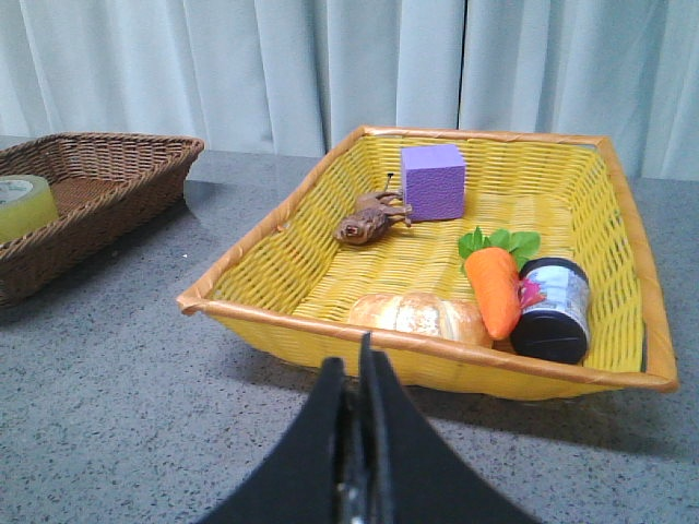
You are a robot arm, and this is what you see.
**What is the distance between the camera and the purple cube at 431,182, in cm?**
54.3 cm or so.

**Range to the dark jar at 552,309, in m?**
Close to 0.343 m.

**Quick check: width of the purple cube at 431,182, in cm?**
About 6.4 cm across.

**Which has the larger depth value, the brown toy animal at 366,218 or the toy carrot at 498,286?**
It's the brown toy animal.

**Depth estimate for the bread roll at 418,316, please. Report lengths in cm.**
Its depth is about 33.1 cm.

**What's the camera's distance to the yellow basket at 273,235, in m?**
Maybe 0.457 m.

